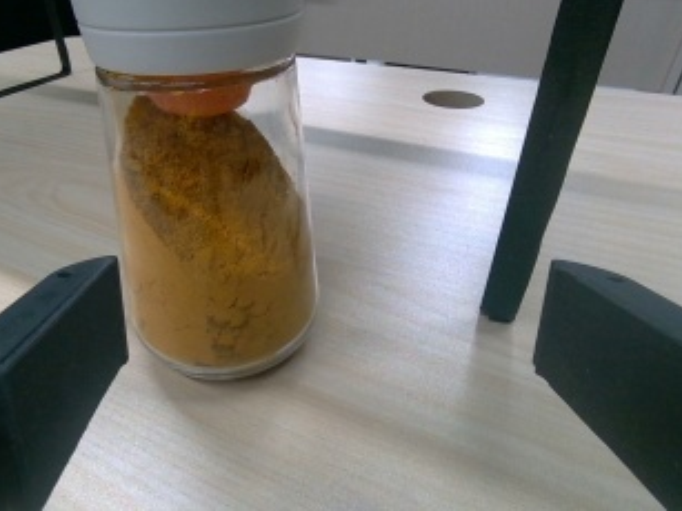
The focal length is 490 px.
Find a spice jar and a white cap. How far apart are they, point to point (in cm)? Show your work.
Spice jar: pixel (194, 58), depth ≈ 10.7 cm
White cap: pixel (161, 25), depth ≈ 10.2 cm
Difference across the image ≈ 0.8 cm
Depth difference = 10.7 − 10.2 = 0.5 cm
Distance = √(difference across the image² + depth difference²) = √(0.8² + 0.5²) = 0.9 cm
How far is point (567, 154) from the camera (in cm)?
12.6
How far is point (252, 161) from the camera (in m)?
0.124
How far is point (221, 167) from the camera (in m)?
0.122
